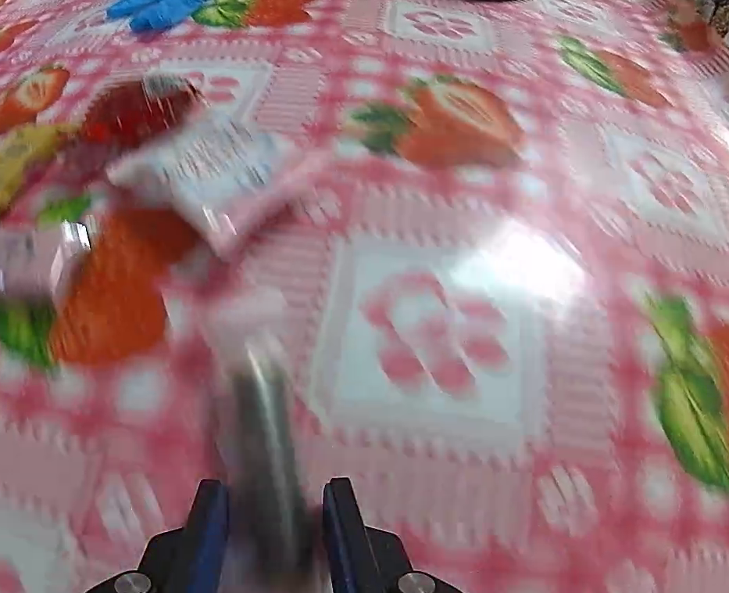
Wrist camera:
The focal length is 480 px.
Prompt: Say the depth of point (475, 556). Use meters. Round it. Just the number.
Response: 0.12

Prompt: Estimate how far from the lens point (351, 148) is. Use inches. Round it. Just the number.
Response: 8

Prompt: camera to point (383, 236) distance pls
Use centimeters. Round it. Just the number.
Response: 17

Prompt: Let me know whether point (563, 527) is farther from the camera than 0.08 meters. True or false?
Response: True

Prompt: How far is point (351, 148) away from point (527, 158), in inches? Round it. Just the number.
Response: 3

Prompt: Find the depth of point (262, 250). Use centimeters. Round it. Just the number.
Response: 17

